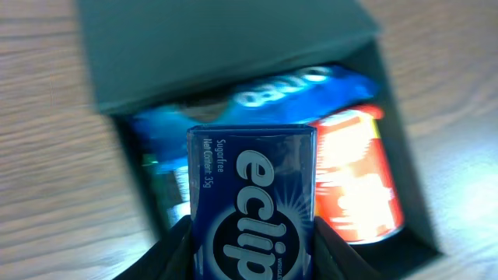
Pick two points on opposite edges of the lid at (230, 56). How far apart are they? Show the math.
Real span ~ 18.5 cm
Endpoints: (87, 56), (345, 56)
Span in the image = 345 - 87 = 258 px
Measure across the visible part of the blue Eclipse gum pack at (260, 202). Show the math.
Real span ~ 3.7 cm
Endpoints: (191, 202), (313, 202)
Span in the image = 313 - 191 = 122 px
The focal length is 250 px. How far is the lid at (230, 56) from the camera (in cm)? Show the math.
Depth = focal length * real span / span in the image = 250 * 18.5 / 258 = 17.9 cm
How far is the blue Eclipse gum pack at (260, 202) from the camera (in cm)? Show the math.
Depth = focal length * real span / span in the image = 250 * 3.7 / 122 = 7.6 cm
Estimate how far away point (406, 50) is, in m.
0.286
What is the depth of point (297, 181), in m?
0.075
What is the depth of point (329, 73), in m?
0.197
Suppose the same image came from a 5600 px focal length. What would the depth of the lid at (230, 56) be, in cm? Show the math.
Depth = focal length * real span / span in the image = 5600 * 18.5 / 258 = 401.6 cm
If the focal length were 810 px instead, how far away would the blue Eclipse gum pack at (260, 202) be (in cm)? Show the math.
Depth = focal length * real span / span in the image = 810 * 3.7 / 122 = 24.6 cm
